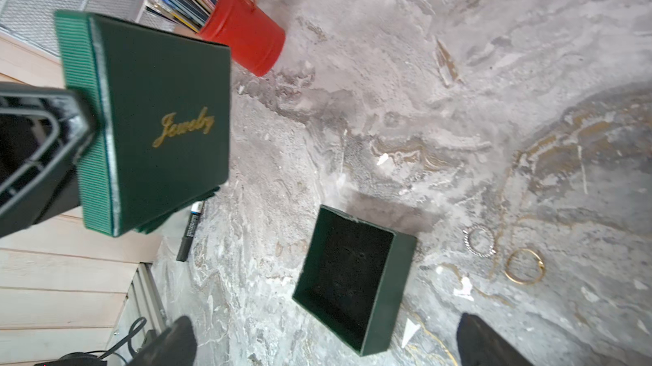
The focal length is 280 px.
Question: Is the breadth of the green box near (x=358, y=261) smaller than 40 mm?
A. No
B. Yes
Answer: A

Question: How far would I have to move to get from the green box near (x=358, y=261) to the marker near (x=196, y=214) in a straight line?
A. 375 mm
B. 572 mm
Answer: A

